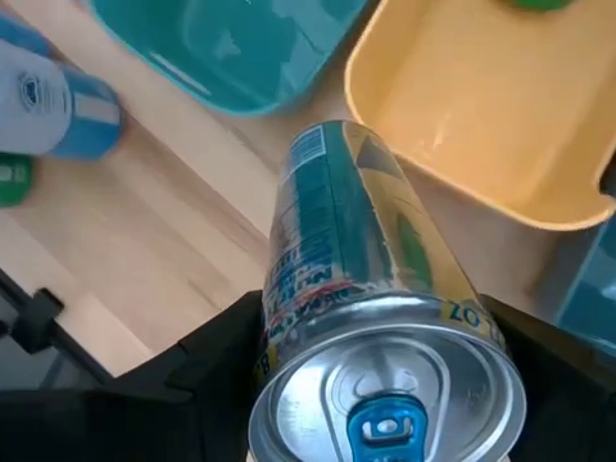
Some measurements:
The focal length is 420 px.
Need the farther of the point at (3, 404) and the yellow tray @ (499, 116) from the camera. yellow tray @ (499, 116)
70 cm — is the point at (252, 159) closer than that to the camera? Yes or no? Yes.
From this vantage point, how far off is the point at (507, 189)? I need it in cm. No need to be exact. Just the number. 27
